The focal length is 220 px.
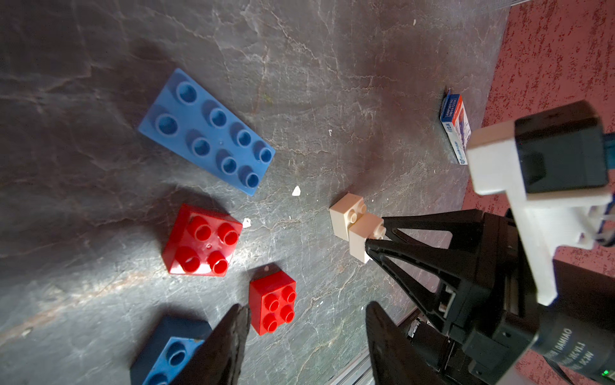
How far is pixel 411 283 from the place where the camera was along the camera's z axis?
0.589 ft

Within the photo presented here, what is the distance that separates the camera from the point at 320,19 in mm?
164

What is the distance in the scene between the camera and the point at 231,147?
0.12 metres

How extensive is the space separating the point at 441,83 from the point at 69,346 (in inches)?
18.37

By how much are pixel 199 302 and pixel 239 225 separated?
0.06 meters

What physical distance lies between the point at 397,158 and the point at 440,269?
0.18m

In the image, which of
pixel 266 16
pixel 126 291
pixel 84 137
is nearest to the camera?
pixel 84 137

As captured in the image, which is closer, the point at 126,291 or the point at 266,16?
the point at 126,291

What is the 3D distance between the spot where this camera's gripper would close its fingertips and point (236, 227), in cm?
6.2

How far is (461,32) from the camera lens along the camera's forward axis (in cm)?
35.4

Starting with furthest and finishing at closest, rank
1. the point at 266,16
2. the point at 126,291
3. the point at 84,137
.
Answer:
1. the point at 266,16
2. the point at 126,291
3. the point at 84,137

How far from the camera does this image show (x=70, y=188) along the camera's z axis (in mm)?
93

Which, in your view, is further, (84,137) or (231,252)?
(231,252)

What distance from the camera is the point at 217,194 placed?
138mm

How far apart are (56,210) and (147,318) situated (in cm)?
7.0

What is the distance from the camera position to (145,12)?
0.10 meters

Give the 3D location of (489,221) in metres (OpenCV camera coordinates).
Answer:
(0.136, 0.020, 0.160)

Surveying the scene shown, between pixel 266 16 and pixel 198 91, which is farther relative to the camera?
pixel 266 16

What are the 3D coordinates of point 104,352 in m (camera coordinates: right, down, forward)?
(-0.106, 0.079, 0.113)

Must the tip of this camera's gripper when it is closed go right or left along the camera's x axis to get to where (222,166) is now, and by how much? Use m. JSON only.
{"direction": "left", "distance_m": 0.044}

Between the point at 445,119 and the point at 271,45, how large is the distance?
1.104 feet

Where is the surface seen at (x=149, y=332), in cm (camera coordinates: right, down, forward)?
(-9.1, 7.7, 12.6)

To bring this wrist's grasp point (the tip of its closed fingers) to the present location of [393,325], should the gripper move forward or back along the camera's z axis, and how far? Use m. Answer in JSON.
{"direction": "back", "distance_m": 0.018}

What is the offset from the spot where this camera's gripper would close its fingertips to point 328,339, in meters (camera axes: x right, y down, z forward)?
(0.027, 0.116, 0.164)

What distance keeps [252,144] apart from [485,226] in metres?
0.17

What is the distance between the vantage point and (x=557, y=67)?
517mm

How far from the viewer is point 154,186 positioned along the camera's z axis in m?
0.11
